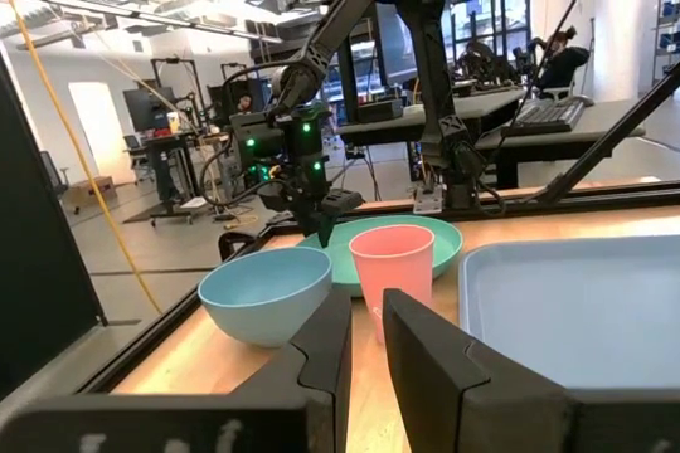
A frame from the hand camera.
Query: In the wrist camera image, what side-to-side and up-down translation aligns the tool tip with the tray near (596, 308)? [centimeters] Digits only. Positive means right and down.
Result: [+27.2, +16.5]
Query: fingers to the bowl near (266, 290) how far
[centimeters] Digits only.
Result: 42.8
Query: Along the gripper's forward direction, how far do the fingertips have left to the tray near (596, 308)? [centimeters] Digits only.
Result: 27.2
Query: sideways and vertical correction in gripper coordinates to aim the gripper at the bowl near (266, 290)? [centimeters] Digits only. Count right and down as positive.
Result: [-8.6, +19.6]
